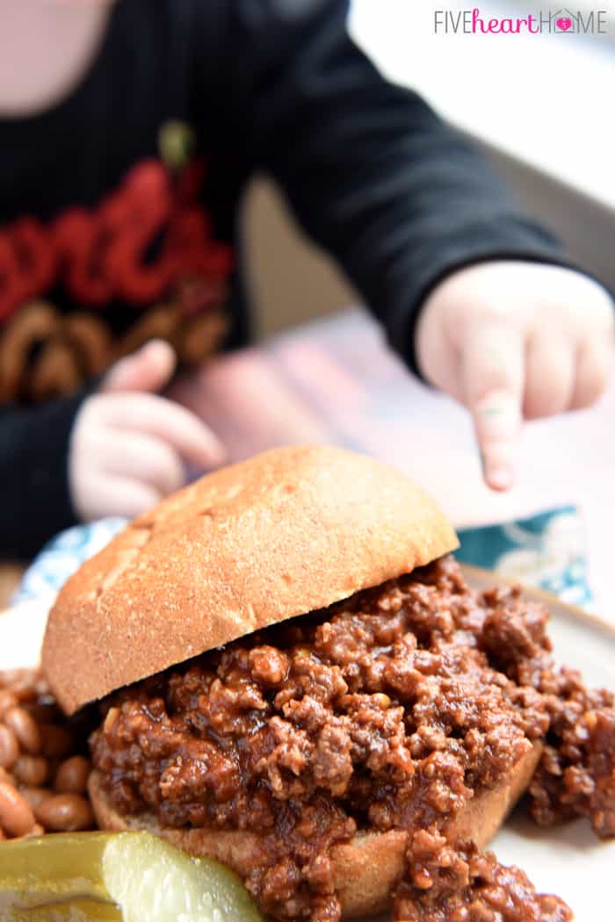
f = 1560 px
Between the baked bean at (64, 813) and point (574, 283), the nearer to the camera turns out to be the baked bean at (64, 813).
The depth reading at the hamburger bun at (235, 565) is 357 mm.
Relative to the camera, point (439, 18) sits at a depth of 447 mm.
